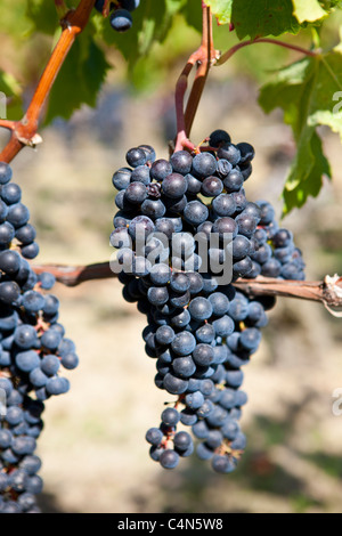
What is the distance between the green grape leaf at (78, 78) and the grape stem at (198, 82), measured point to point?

19.7 centimeters.

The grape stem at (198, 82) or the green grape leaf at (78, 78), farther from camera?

The green grape leaf.

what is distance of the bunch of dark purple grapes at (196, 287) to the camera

45.8 centimeters.

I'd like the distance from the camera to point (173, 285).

44.9 centimeters.

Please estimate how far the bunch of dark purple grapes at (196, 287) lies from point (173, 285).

1.5 centimeters.

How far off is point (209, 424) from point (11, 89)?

27.6 centimeters.

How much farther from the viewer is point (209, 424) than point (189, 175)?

9.9 centimeters.

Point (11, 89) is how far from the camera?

62.7 centimeters.

